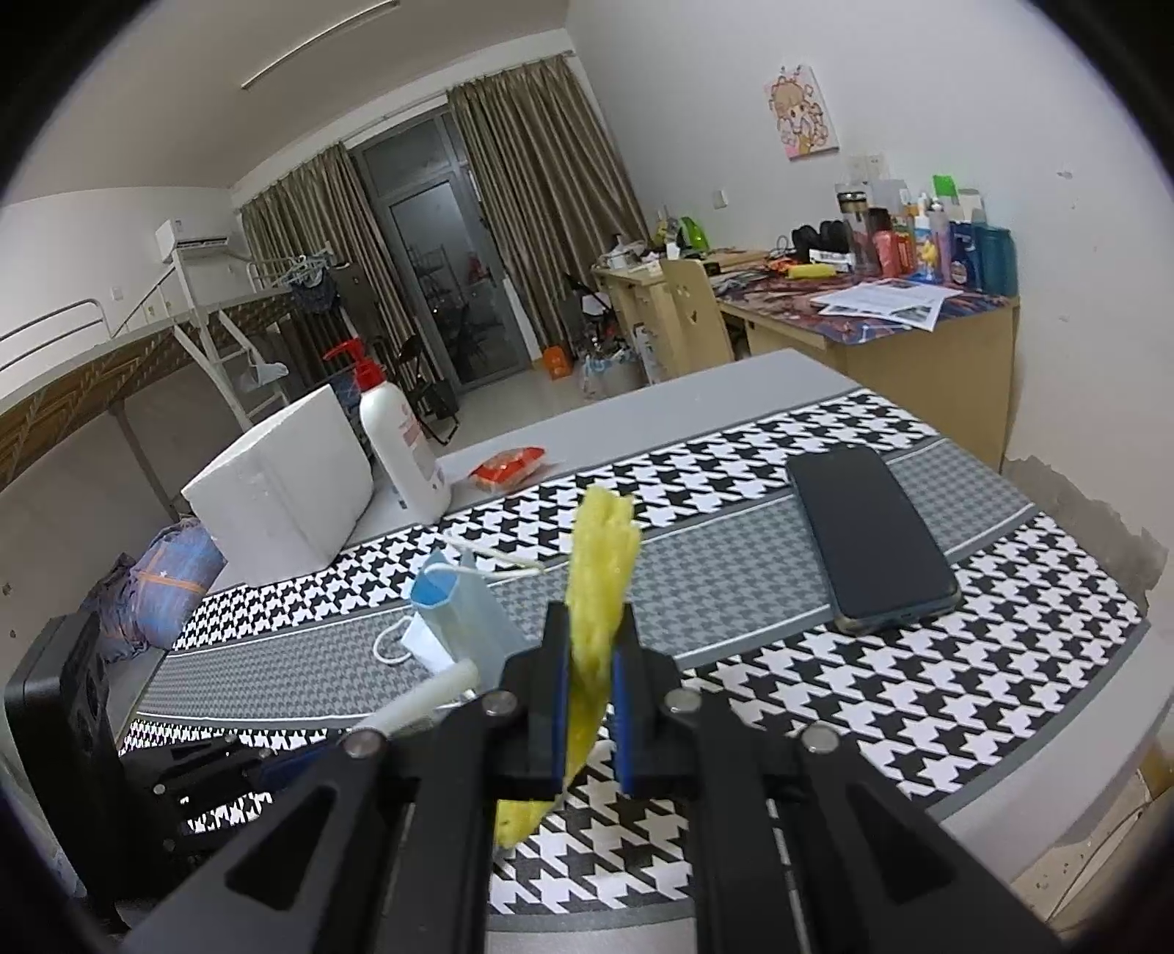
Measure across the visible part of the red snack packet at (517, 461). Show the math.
Actual size ≈ 7.4 cm
Edge pixels: (480, 488), (538, 447)
Size in pixels = √((538 - 480)² + (488 - 447)²) = 71 px
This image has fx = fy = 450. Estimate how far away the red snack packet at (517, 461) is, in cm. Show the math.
Distance from the camera = focal length · actual size / size in pixels = 450 · 7.4 / 71 = 46.9 cm
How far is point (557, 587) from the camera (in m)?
0.304
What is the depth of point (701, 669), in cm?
21.5
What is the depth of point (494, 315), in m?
3.685
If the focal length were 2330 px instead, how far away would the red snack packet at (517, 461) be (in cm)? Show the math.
Distance from the camera = focal length · actual size / size in pixels = 2330 · 7.4 / 71 = 242.8 cm
